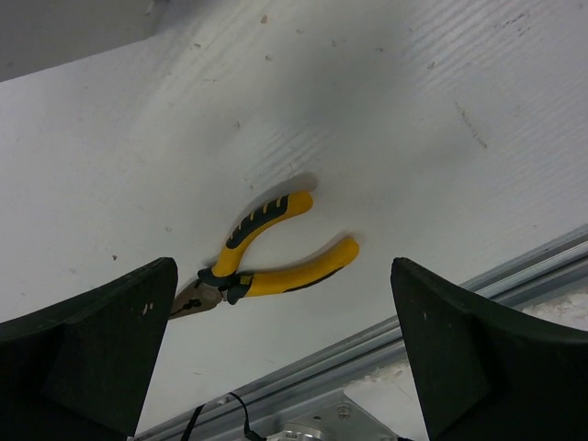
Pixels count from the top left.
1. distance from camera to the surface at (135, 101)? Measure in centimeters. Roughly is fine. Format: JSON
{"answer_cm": 19}
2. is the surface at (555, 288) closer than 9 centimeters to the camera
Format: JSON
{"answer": false}
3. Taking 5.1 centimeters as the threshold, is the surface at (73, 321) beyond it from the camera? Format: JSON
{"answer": true}
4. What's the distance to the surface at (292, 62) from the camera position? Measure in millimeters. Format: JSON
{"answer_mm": 169}
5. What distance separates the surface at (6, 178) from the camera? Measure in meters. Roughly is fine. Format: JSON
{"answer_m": 0.23}
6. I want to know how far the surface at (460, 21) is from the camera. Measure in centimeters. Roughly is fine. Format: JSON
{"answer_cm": 15}
